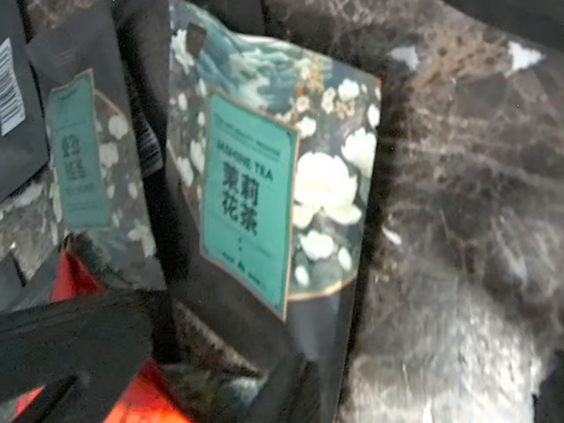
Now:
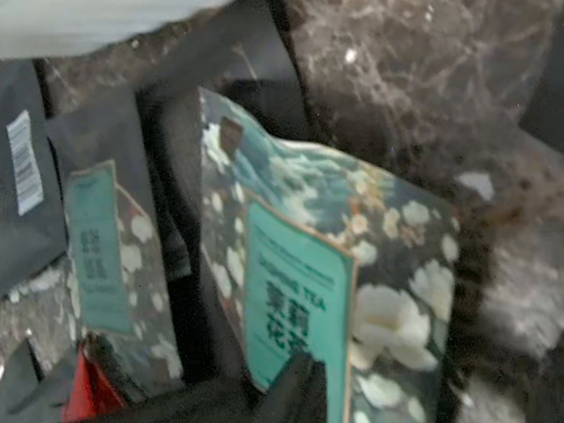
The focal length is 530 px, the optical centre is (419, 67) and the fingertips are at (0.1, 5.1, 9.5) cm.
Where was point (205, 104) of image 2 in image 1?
[174, 12]
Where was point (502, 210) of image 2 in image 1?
[424, 76]
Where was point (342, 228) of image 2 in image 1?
[288, 108]
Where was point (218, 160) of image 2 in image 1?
[184, 62]
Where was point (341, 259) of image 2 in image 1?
[287, 133]
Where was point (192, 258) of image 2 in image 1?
[162, 154]
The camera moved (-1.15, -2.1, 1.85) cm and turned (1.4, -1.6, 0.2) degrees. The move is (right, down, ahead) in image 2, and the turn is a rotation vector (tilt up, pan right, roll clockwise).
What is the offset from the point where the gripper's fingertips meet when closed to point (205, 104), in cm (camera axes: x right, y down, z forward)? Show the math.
In image 1: (174, 12)
Lens distortion: small
Corrected for the turn = (174, 12) rotated by (-1.4, 1.6, -0.2) degrees = (192, 26)
Parallax in y = 26 − 104 = -78 px
Pixels from centre = 26 − 67 = -41 px
Depth = (focal length × move down − pixels from centre × move ahead) ÷ parallax = (530 × (-2.1) − (-41) × 1.85) ÷ (-78) = (-1113 − (-75.85)) ÷ (-78) = -1037.15 ÷ (-78) = 13.3 cm
Right of the camera = (x − centre x) × depth ÷ focal length = (205 − 419) × 13.3 ÷ 530 = -5.4 cm
Down from the camera = (y − centre y) × depth ÷ focal length = (104 − 67) × 13.3 ÷ 530 = 0.9 cm
From the fingertips = (right, down, depth) − fingertips = (-5.4, 0.9, 13.3) − (0.1, 5.1, 9.5) = (-5.5, -4.2, 3.8) cm
Is that point where the fingertips would close? no
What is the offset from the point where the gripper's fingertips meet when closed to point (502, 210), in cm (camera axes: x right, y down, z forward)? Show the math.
In image 1: (424, 76)
Lens distortion: small
Corrected for the turn = (424, 76) rotated by (-1.4, 1.6, -0.2) degrees = (439, 89)
Parallax in y = 89 − 210 = -121 px
Pixels from centre = 89 − 67 = 22 px
Depth = (focal length × move down − pixels from centre × move ahead) ÷ parallax = (530 × (-2.1) − 22 × 1.85) ÷ (-121) = (-1113 − 40.7) ÷ (-121) = -1153.7 ÷ (-121) = 9.5 cm
Right of the camera ≈ 1.5 cm
Down from the camera ≈ 2.4 cm
From the fingertips = (right, down, depth) − fingertips = (1.5, 2.4, 9.5) − (0.1, 5.1, 9.5) = (1.4, -2.7, 0.0) cm
Is that point where the fingertips would close? no
